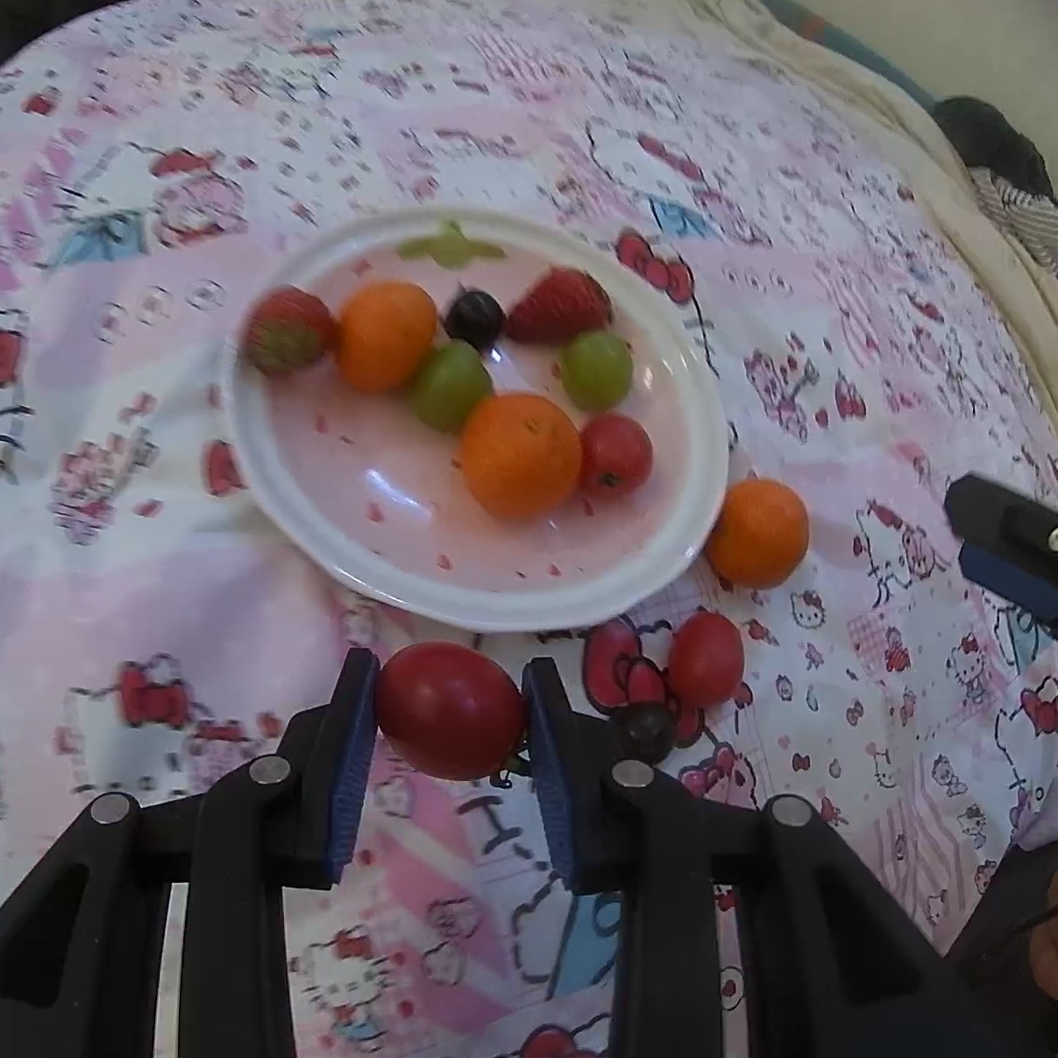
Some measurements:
Do you know how wide the red tomato at x=449, y=709 is? Reply in plain English.
Close to 0.033 m.
Which is nearer in depth, the plate at x=305, y=505 or the red tomato at x=449, y=709? Reply in plain English.
The red tomato is the nearer one.
Give an estimate of the distance between the red tomato at x=449, y=709 and the plate at x=305, y=505. Reply in plain English.
Just about 0.089 m.
